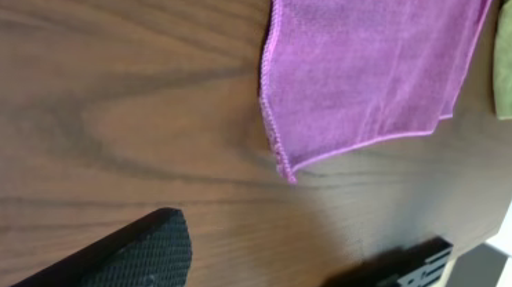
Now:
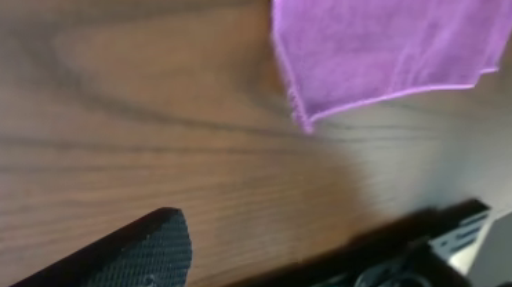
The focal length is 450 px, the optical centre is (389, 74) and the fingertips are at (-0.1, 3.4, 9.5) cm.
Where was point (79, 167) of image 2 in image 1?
[91, 222]
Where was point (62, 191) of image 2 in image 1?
[76, 245]
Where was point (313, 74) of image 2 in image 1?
[293, 130]
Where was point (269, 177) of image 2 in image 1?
[253, 224]
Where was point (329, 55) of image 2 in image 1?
[307, 113]
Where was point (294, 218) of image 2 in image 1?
[274, 263]
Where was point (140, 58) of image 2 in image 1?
[149, 125]
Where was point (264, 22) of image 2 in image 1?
[254, 88]
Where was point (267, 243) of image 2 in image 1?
out of view
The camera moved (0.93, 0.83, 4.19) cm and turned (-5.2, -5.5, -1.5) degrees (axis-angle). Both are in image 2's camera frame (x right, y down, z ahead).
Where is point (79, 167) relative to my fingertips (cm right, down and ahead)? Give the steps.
Same point in image 1: (91, 222)
Lens distortion: small
With the camera's turn undone = (91, 222) rotated by (5.2, 5.5, 1.5) degrees = (153, 165)
Parallax in x = 153 - 79 = 74 px
Pixels from centre = 153 - 389 = -236 px
Depth = (focal length * move right - pixels from centre * move ahead) / parallax = (450 * 0.93 - (-236) * 4.19) / 74 = (418.5 - (-988.84)) / 74 = 1407.34 / 74 = 19.0 cm
Right of the camera: about -13.3 cm
Down from the camera: about 4.0 cm
From the fingertips = (right, down, depth) - fingertips = (-13.3, 4.0, 19.0) - (-0.1, 3.4, 9.5) = (-13.2, 0.6, 9.5) cm
Would closing now pinch that exact spot? no
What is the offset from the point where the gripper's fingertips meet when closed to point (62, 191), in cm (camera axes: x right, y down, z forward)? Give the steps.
Same point in image 1: (76, 245)
Lens distortion: small
With the camera's turn undone = (76, 245) rotated by (5.2, 5.5, 1.5) degrees = (140, 184)
Parallax in x = 140 - 62 = 78 px
Pixels from centre = 140 - 389 = -249 px
Depth = (focal length * move right - pixels from centre * move ahead) / parallax = (450 * 0.93 - (-249) * 4.19) / 78 = (418.5 - (-1043.31)) / 78 = 1461.81 / 78 = 18.7 cm
Right of the camera: about -13.8 cm
Down from the camera: about 4.9 cm
From the fingertips = (right, down, depth) - fingertips = (-13.8, 4.9, 18.7) - (-0.1, 3.4, 9.5) = (-13.7, 1.5, 9.2) cm
Would closing now pinch that exact spot? no
